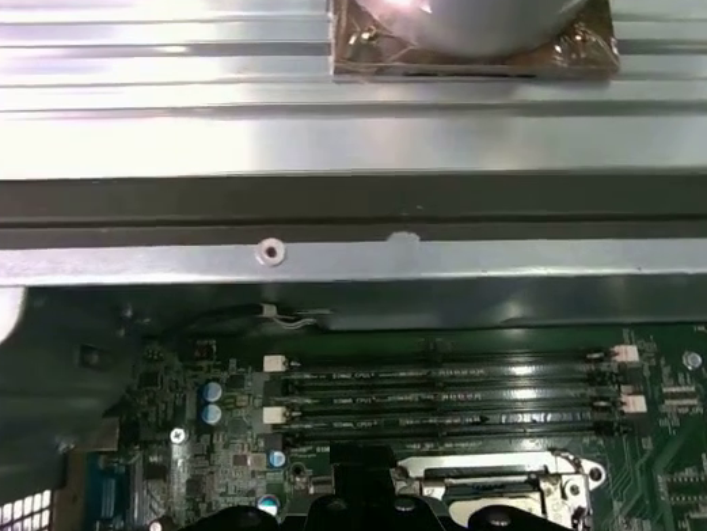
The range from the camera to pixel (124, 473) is 21.9 centimetres.
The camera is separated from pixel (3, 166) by 26.0 centimetres.
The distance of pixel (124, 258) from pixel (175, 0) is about 27.0 centimetres.
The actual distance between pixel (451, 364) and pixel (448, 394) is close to 1.3 centimetres.
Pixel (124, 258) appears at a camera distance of 9.1 centimetres.
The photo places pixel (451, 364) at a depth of 24.1 centimetres.
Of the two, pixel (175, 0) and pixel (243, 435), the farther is pixel (175, 0).
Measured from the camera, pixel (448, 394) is 23.8 centimetres away.
